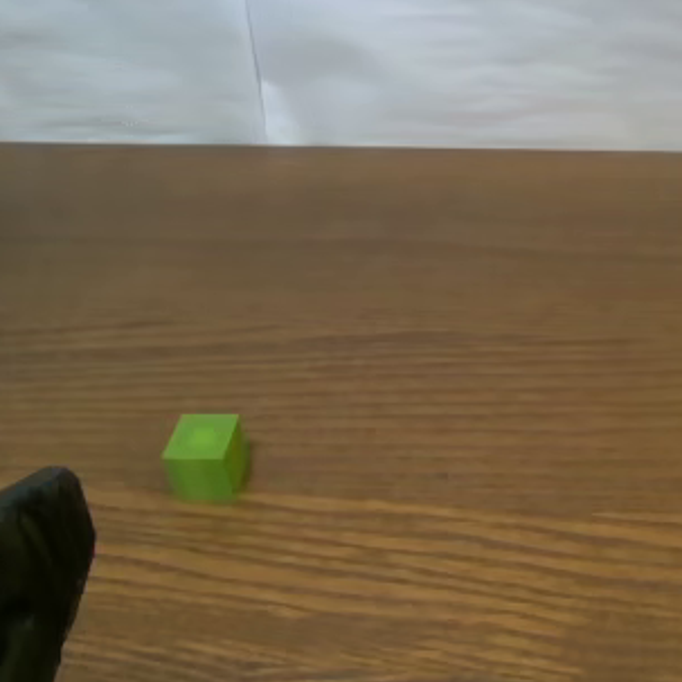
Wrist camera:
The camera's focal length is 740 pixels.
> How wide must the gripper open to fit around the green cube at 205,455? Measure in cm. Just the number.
3.4
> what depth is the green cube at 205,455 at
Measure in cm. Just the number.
30.5
